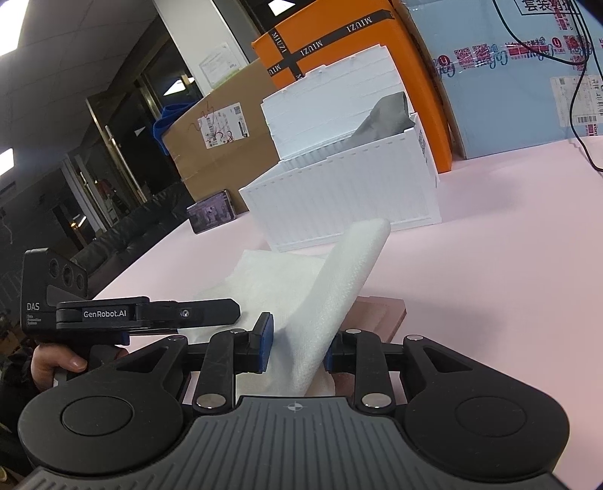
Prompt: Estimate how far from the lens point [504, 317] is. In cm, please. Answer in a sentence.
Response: The z-distance from the camera to point [504, 317] is 12.9 cm.

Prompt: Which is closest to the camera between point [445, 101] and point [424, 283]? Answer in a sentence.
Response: From the camera's viewpoint, the closer of point [445, 101] and point [424, 283] is point [424, 283].

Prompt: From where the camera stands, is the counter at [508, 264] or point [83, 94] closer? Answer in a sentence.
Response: Of the counter at [508, 264] and point [83, 94], the one in front from the camera's view is the counter at [508, 264].

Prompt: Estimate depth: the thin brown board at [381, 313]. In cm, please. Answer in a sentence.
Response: The thin brown board at [381, 313] lies at roughly 17.0 cm from the camera.

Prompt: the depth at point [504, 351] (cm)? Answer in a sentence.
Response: In this image, the depth of point [504, 351] is roughly 11.2 cm.

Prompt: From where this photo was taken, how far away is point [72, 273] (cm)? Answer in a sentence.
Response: From where the picture was taken, point [72, 273] is about 18.6 cm away.

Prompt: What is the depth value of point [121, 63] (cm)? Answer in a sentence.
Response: Point [121, 63] has a depth from the camera of 229.6 cm.

